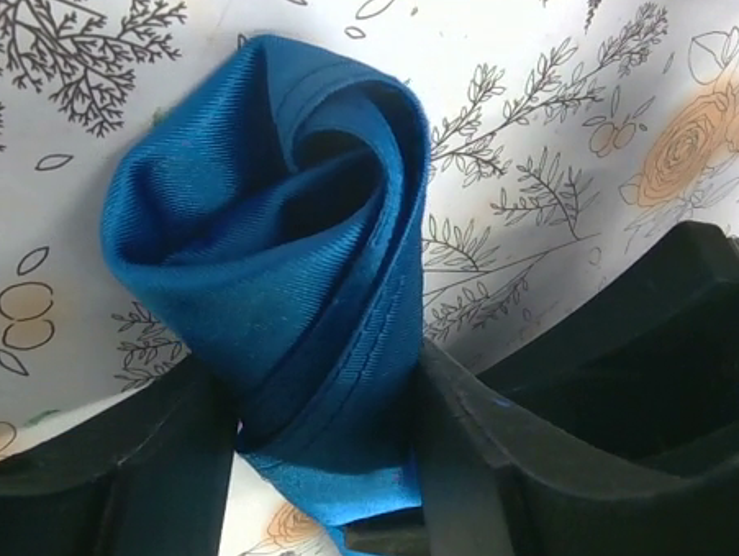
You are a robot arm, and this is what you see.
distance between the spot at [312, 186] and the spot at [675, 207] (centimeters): 17
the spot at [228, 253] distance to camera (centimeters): 11
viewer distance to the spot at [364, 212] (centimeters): 10
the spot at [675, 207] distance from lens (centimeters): 24
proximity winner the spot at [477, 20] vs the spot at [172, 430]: spot at [172, 430]
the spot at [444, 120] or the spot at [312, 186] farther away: spot at [444, 120]
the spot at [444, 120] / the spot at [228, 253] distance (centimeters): 6
